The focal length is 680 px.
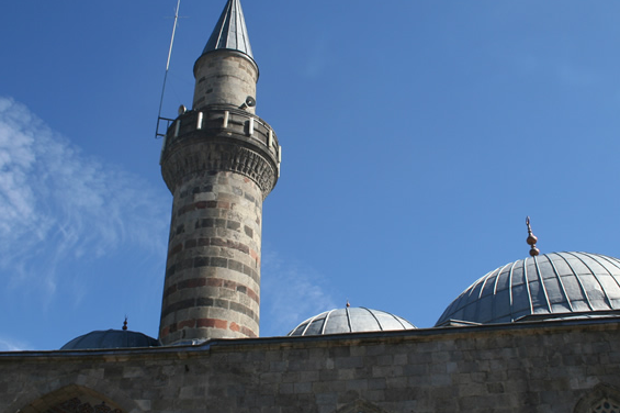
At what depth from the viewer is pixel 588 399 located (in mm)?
8622

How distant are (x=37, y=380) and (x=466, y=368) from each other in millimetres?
5832

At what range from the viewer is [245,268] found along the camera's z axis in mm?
12684

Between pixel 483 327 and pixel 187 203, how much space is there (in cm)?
643

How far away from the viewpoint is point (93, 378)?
30.8 ft

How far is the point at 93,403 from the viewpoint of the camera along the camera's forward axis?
11.6 metres

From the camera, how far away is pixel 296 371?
921cm

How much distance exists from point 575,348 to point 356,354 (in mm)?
2880

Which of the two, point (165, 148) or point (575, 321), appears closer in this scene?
point (575, 321)

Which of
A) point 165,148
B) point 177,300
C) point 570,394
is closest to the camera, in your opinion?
point 570,394

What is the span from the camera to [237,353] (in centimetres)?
940

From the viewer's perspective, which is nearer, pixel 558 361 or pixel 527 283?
pixel 558 361

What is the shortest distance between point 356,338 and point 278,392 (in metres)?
1.27

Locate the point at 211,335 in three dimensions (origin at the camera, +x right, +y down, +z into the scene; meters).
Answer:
(-1.68, 2.20, 11.66)

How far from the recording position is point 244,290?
1245cm

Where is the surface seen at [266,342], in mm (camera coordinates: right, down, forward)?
(-604, 1863, 9411)

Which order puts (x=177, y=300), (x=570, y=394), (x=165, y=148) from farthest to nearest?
1. (x=165, y=148)
2. (x=177, y=300)
3. (x=570, y=394)

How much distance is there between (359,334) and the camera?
9293 mm

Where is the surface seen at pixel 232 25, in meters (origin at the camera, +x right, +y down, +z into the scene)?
(-1.86, -4.29, 16.33)

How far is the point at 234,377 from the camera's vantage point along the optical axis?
30.3 feet

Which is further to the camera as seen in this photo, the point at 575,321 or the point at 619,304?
the point at 619,304

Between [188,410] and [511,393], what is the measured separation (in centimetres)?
421

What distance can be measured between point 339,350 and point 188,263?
4204 millimetres
